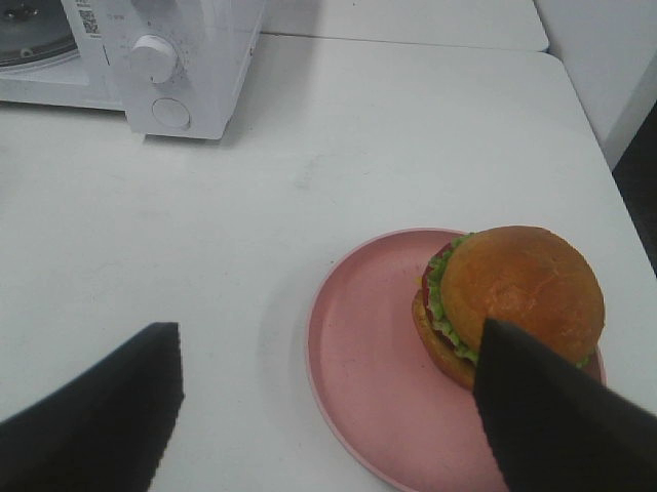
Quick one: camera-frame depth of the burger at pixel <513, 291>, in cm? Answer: The depth is 30.4 centimetres.
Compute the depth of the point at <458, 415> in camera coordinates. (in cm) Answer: It's 35.3 centimetres away.
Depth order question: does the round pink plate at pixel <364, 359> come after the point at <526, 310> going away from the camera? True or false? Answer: true
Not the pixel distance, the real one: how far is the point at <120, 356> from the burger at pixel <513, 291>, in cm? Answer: Roughly 25.5 centimetres in a straight line.
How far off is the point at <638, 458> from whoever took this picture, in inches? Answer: The point at <638, 458> sits about 2.6 inches away.
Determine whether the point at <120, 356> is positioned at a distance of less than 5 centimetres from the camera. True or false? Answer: false
